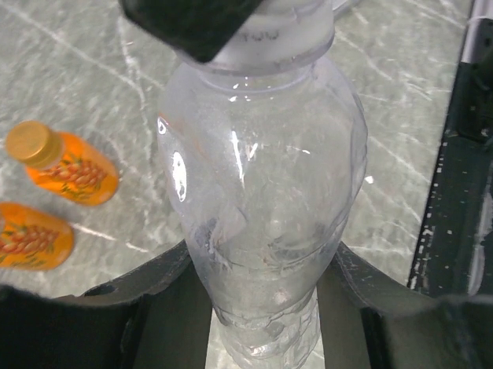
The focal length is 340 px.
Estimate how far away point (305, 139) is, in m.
0.072
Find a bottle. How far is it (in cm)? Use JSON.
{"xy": [68, 168], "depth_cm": 32.9}
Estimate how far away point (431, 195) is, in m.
0.413
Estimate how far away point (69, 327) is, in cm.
4.6
